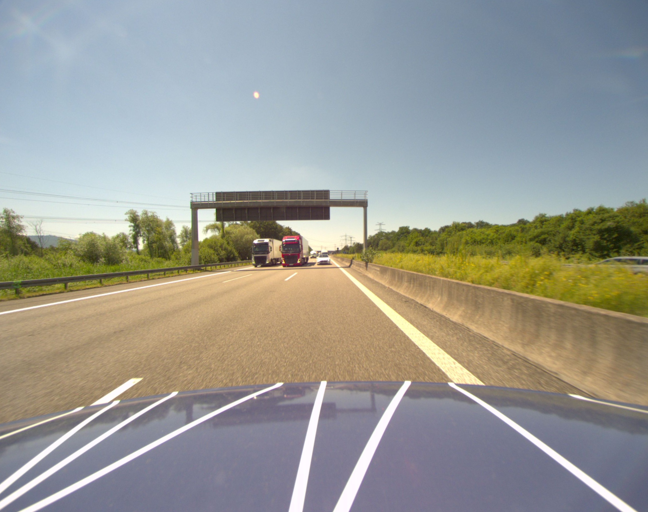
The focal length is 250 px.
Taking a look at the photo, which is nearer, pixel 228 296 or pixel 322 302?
pixel 322 302

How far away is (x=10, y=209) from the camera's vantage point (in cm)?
4242

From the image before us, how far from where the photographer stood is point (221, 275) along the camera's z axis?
2207 cm

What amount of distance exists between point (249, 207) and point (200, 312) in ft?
77.4

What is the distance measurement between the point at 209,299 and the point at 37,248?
54424 millimetres

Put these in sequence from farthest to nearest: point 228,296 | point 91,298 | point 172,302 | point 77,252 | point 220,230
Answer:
point 220,230, point 77,252, point 91,298, point 228,296, point 172,302

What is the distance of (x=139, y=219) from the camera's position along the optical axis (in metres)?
54.8

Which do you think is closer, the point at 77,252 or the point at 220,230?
the point at 77,252

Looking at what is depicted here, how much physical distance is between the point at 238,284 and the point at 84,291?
26.1ft

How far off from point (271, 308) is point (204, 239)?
43.0m

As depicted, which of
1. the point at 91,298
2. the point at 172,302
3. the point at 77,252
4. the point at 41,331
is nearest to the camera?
the point at 41,331

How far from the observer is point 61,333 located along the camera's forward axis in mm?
5813

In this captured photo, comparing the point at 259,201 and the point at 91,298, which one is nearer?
the point at 91,298

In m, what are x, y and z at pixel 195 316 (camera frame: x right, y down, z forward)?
(-3.65, 1.71, 7.03)

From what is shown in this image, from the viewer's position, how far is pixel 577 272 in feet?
14.2

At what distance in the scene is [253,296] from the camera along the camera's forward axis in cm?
989

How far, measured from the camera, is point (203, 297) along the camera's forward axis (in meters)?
10.3

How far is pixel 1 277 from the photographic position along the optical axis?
1753 centimetres

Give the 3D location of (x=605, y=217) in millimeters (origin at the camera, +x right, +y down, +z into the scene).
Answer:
(58646, -8105, 51723)

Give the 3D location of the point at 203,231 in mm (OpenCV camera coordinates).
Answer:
(-30803, -6155, 63040)

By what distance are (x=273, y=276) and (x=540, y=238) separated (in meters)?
80.5

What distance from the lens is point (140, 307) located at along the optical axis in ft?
28.2

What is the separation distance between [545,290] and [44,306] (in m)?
15.5
